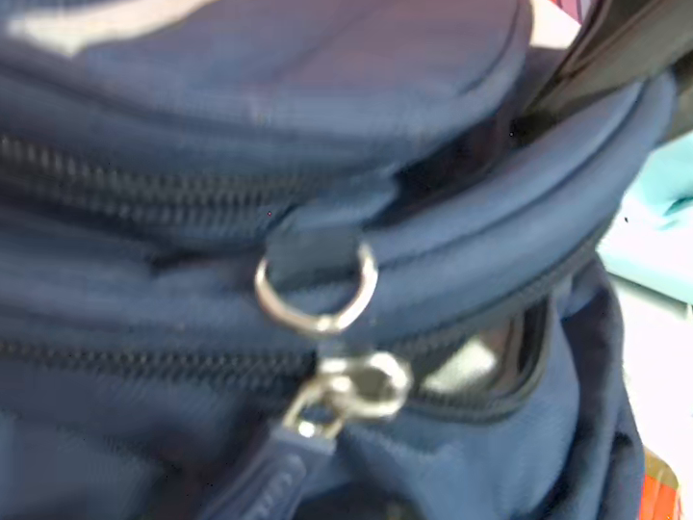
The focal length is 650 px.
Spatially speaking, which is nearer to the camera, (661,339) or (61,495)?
(61,495)

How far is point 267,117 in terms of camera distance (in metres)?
0.072

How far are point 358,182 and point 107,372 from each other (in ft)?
0.132

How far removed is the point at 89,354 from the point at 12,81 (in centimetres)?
3.3

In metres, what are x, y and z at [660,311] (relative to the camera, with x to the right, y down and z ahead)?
(0.176, 0.025, 0.412)

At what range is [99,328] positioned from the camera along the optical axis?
0.250 ft

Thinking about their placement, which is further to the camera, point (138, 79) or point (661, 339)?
point (661, 339)

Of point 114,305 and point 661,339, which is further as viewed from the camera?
point 661,339

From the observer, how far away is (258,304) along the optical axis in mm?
81

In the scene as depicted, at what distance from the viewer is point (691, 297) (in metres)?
0.405

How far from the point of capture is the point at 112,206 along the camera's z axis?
0.246ft

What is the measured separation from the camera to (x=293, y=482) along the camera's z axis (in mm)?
88

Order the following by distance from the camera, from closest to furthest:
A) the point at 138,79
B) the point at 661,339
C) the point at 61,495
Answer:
1. the point at 138,79
2. the point at 61,495
3. the point at 661,339

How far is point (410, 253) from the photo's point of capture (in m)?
0.087

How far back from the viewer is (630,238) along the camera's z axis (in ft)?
1.320

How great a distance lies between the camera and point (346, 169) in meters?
0.082

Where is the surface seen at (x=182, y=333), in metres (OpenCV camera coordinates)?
(-0.021, 0.008, 0.080)

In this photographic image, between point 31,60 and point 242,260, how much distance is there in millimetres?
34

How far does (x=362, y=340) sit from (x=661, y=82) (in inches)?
2.92

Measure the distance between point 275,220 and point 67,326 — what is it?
29mm

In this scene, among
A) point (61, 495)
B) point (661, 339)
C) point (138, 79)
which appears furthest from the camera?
point (661, 339)

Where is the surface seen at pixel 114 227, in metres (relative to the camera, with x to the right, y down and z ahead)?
(-0.029, -0.004, 0.077)
